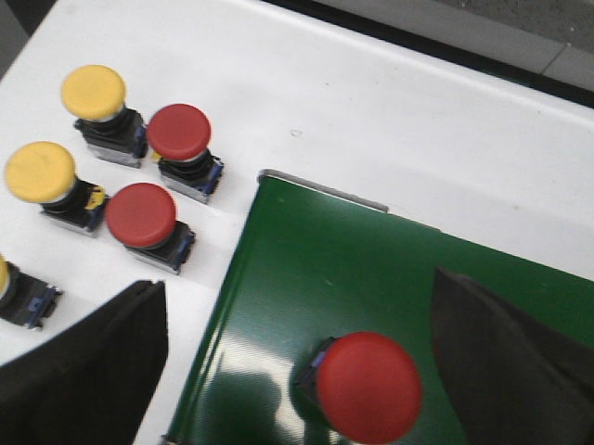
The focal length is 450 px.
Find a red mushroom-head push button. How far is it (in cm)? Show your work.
Position in the image: (368, 387)
Edges: (316, 388), (421, 388)
Span in pixels = 421 - 316 = 105 px
Real span: about 3.8 cm
Depth = focal length * real span / span in pixels = 450 * 3.8 / 105 = 16.3 cm
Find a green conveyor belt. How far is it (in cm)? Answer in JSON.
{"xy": [370, 279], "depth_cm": 25.6}
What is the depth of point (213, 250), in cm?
32.4
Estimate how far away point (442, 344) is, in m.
0.111
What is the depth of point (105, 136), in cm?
30.7
